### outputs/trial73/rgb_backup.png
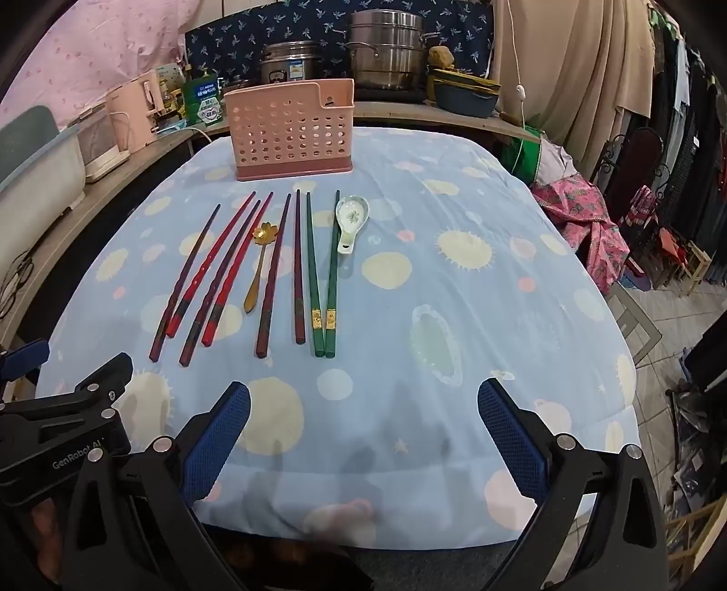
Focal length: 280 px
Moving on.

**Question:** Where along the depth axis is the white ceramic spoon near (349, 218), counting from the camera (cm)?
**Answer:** Estimated at 30.2 centimeters.

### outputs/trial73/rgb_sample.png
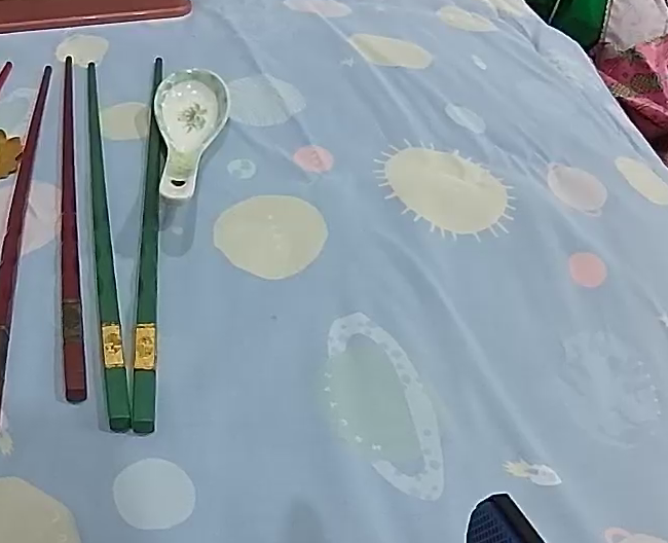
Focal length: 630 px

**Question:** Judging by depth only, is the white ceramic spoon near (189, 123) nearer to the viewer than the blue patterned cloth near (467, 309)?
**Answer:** no

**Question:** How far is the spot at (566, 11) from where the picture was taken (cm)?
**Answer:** Around 94.0 centimeters.

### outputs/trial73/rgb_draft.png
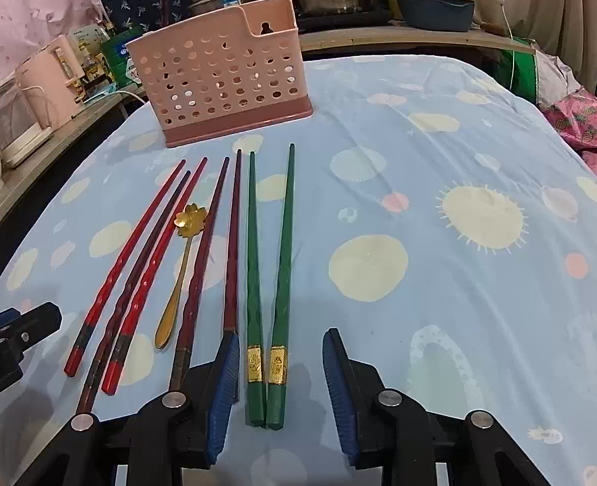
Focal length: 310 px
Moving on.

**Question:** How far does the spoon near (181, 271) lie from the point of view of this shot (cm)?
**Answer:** Around 19.9 centimeters.

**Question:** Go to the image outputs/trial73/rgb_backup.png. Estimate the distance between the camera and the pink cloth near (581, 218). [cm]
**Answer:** The depth is 69.4 centimeters.

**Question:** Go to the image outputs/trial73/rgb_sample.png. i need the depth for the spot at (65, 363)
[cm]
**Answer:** It's 19.3 centimeters away.

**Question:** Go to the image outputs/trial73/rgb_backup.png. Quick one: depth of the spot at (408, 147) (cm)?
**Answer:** I'd say 48.4 centimeters.

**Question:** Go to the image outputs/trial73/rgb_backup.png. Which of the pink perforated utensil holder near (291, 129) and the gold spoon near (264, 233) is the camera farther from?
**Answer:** I'd go with the pink perforated utensil holder.

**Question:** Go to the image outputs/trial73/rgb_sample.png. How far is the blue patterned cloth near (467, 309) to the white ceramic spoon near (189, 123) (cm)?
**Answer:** I get 15.8 centimeters.

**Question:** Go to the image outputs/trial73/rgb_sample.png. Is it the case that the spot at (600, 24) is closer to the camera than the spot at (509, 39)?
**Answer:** no

